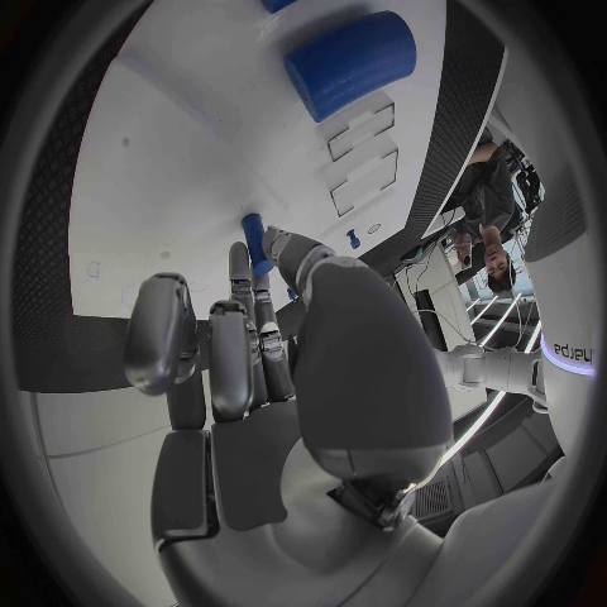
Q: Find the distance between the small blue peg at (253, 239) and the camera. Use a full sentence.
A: Relative to the camera, the small blue peg at (253, 239) sits at a depth of 12.5 cm.
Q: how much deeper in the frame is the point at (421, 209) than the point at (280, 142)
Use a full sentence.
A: The difference in camera distance, the point at (421, 209) minus the point at (280, 142), is 18.5 cm.
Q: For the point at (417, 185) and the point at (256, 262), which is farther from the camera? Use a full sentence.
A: Given the point at (417, 185) and the point at (256, 262), the farther one from the lens is the point at (417, 185).
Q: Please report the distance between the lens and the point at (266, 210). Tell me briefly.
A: The point at (266, 210) is at a depth of 14.0 cm.
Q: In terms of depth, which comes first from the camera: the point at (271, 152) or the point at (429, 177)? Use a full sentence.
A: Between the point at (271, 152) and the point at (429, 177), the one closer to the camera is the point at (271, 152).
